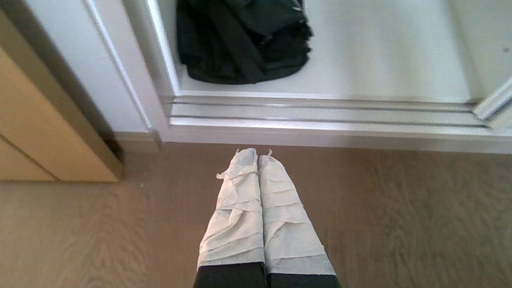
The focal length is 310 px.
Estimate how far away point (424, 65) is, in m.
0.811
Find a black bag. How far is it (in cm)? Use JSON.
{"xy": [242, 37], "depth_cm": 70.4}
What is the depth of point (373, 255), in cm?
69.3
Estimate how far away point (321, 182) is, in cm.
77.2
